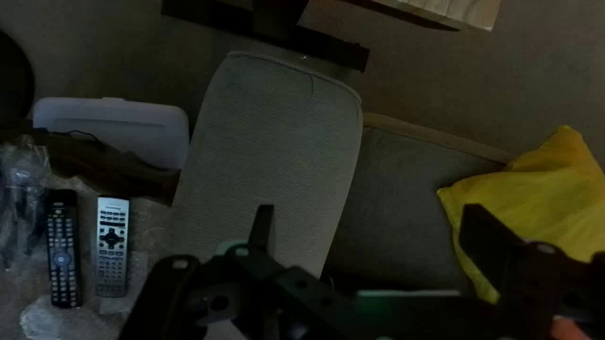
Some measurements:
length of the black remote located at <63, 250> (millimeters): 209
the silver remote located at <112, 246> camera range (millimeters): 605
